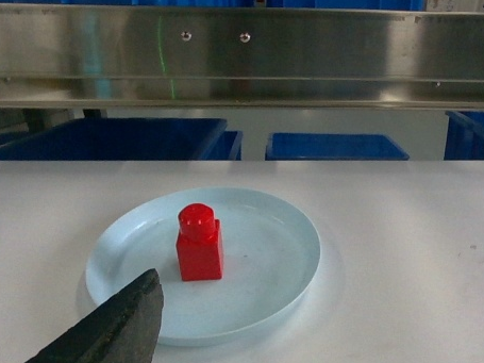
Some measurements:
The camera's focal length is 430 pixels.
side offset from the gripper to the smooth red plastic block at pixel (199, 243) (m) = 0.088 to the left
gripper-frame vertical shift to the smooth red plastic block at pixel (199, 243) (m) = 0.123 down
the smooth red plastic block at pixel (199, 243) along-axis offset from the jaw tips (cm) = 17.6
